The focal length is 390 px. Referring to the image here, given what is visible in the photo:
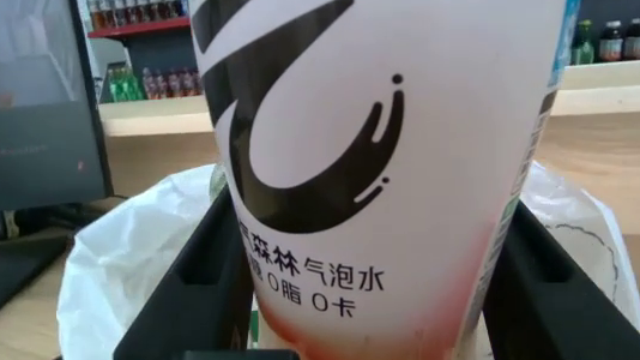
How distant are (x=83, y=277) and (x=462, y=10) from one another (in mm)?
237

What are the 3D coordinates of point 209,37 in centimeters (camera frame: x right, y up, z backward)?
(-1.6, 2.1, -5.9)

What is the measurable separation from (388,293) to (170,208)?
0.763ft

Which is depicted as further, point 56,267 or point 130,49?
point 130,49

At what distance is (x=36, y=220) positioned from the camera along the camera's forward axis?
1.873ft

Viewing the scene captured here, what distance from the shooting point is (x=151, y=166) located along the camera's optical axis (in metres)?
0.506

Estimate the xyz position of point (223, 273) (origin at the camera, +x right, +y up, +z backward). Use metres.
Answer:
(-0.021, -0.020, -0.085)

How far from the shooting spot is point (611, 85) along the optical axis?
27.1 cm

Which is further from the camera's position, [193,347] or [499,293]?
[499,293]

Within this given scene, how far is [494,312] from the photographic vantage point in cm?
9.1

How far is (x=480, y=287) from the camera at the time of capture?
0.253ft

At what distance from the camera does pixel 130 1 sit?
1.775m

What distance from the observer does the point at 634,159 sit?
1.205ft

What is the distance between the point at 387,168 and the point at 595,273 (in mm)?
191

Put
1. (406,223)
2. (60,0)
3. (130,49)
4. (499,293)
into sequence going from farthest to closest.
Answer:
1. (130,49)
2. (60,0)
3. (499,293)
4. (406,223)

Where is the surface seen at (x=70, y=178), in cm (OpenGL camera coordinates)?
(-24.9, 0.2, -39.6)

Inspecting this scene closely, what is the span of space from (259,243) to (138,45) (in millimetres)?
2203

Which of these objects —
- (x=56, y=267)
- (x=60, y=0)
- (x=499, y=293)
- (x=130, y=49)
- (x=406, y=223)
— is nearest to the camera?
(x=406, y=223)

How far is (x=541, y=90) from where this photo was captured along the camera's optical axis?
0.056m

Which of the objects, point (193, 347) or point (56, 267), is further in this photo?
point (56, 267)

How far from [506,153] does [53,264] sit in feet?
1.856

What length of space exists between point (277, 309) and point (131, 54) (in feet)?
7.309

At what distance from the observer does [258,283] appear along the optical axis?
8.4 cm
